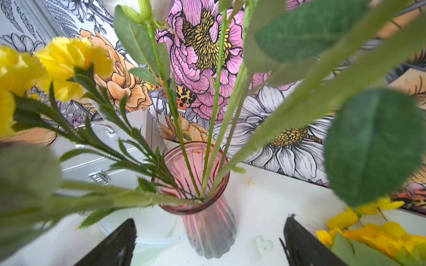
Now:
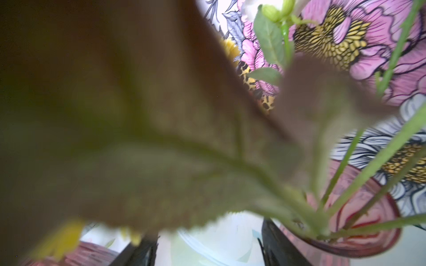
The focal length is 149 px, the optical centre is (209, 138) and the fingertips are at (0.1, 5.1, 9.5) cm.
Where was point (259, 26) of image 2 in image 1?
[120, 27]
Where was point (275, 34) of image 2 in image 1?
[142, 35]
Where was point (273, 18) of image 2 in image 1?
[136, 20]
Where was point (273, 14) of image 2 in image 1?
[135, 16]
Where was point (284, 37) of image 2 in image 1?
[151, 39]
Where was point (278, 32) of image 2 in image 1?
[145, 33]
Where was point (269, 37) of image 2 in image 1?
[134, 38]
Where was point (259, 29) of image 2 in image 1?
[121, 30]
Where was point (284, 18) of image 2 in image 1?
[148, 21]
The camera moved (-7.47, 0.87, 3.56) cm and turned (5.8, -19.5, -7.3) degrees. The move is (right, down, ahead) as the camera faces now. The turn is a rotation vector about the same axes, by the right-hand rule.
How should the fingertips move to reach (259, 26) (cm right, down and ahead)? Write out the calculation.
In image 1: (120, 27)
Lens distortion: small
With the camera's turn undone = (120, 27) rotated by (-5.8, 19.5, 7.3) degrees = (193, 54)
Disparity in x = 193 − 259 = -66 px
Pixels from centre = 193 − 209 = -16 px
Depth = (focal length × move right − pixels from centre × move ahead) ÷ disparity = (149 × (-7.47) − (-16) × 3.56) ÷ (-66) = (-1113.03 − (-56.96)) ÷ (-66) = -1056.07 ÷ (-66) = 16.0 cm
Right of the camera ≈ 5.3 cm
Down from the camera ≈ -11.3 cm
From the fingertips = (right, down, depth) − fingertips = (5.3, -11.3, 16.0) − (0.1, 5.1, 9.5) = (5.2, -16.4, 6.5) cm
Between the fingers? no
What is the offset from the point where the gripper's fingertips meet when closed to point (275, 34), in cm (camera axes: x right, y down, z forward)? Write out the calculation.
In image 1: (142, 35)
Lens distortion: small
With the camera's turn undone = (142, 35) rotated by (-5.8, 19.5, 7.3) degrees = (209, 58)
Disparity in x = 209 − 275 = -66 px
Pixels from centre = 209 − 209 = 0 px
Depth = (focal length × move right − pixels from centre × move ahead) ÷ disparity = (149 × (-7.47) − 0 × 3.56) ÷ (-66) = (-1113.03 − 0) ÷ (-66) = -1113.03 ÷ (-66) = 16.9 cm
Right of the camera ≈ 7.5 cm
Down from the camera ≈ -11.1 cm
From the fingertips = (right, down, depth) − fingertips = (7.5, -11.1, 16.9) − (0.1, 5.1, 9.5) = (7.4, -16.2, 7.4) cm
Between the fingers? no
